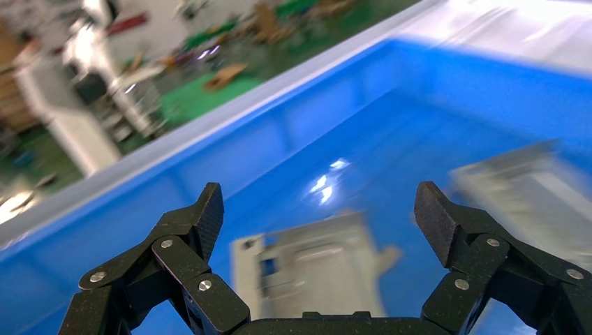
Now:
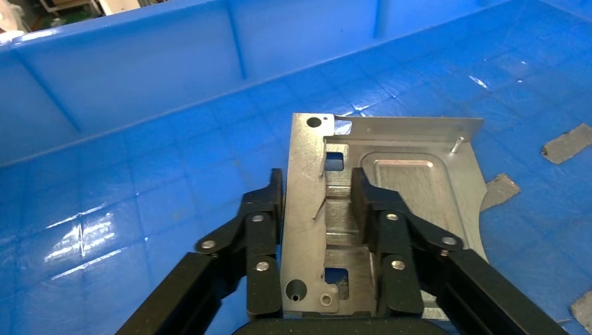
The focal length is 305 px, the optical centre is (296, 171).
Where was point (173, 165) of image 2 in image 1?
hidden
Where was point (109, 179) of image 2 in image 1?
hidden
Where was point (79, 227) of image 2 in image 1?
out of view
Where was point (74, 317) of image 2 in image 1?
out of view
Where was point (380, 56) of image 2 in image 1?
[292, 158]
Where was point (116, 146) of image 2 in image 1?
hidden
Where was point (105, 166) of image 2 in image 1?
hidden
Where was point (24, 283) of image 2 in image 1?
out of view
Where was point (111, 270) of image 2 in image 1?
out of view
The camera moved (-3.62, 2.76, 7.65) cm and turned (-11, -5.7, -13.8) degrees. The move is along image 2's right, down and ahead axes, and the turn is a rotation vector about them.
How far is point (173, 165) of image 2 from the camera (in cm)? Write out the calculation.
Match in image 1: hidden, so can't triangulate
Depth by eye ~ 22.8 cm
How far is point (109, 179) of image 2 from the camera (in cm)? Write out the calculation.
Match in image 1: hidden, so can't triangulate
Depth by eye ~ 22.3 cm
